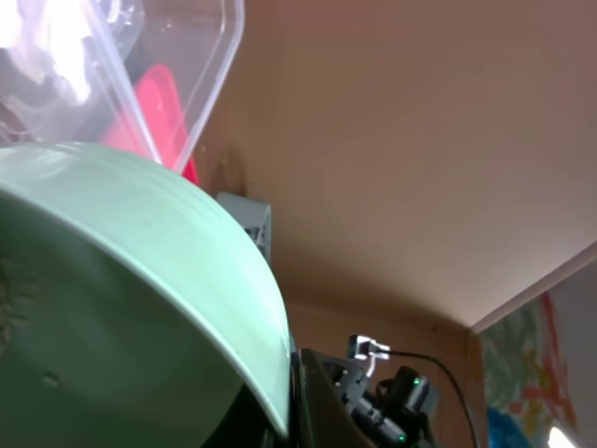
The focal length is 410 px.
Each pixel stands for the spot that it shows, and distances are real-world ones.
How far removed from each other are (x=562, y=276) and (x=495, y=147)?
1.452 ft

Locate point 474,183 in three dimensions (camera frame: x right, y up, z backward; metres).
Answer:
(0.315, 0.072, -0.726)

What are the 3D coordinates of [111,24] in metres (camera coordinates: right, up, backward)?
(-0.153, 0.164, -0.326)

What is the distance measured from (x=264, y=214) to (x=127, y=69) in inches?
17.52

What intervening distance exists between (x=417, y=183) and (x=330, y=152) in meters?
0.175

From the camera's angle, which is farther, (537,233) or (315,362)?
(537,233)

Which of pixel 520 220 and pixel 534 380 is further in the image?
pixel 534 380

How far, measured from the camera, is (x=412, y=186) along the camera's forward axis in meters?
0.766

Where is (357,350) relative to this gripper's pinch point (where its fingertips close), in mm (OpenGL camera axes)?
(97, -168, -551)

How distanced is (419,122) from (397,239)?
0.340 meters

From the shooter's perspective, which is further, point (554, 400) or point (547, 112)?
point (554, 400)

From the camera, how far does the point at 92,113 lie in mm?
223

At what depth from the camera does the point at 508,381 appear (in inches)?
90.99

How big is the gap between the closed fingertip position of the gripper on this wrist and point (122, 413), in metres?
0.069

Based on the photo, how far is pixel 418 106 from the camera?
0.619 m

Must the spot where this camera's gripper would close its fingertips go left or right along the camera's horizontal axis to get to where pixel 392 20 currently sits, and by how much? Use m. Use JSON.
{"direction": "right", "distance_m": 0.124}

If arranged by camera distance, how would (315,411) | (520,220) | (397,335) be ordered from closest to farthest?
1. (315,411)
2. (520,220)
3. (397,335)

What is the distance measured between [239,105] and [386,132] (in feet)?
0.828

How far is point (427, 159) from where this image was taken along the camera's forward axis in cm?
70.5

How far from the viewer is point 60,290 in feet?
0.384

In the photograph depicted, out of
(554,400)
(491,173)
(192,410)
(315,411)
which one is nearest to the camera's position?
(315,411)

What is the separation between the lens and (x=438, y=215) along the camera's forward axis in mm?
822

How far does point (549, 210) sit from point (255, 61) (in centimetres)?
58.4

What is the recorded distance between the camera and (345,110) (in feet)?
2.145

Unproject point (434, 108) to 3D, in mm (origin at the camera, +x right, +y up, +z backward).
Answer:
(207, 175, -616)

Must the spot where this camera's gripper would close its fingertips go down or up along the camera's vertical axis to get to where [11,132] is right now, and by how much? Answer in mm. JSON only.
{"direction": "up", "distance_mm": 91}

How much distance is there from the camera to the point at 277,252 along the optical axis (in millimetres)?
1081
